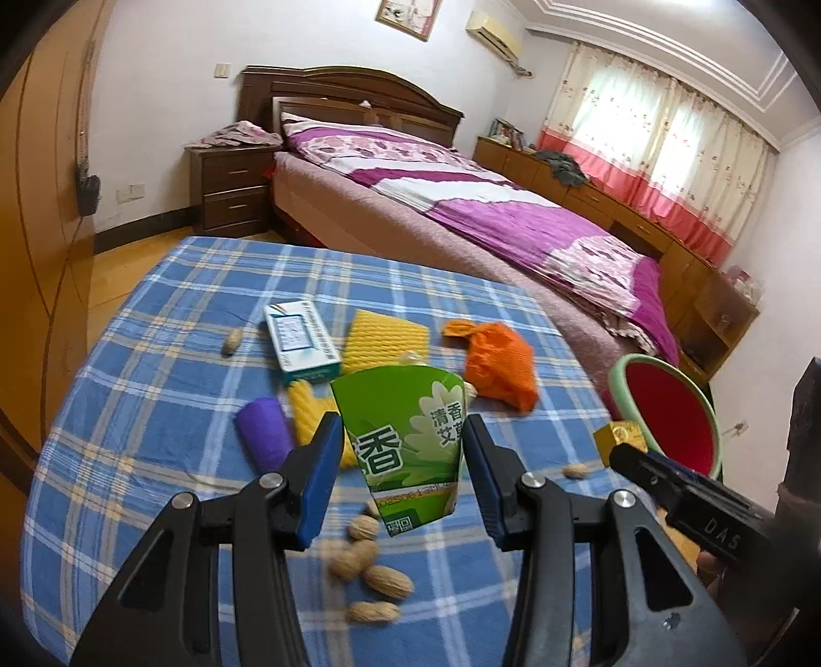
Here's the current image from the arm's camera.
- Any idea how wide the green snack packet is?
- 41 millimeters
- From the camera's point of view, which is nearer: the small box at pixel [306, 353] or the peanut at pixel [391, 582]?
- The peanut
- I want to know how far the orange cloth is from the camera.
- 271 millimeters
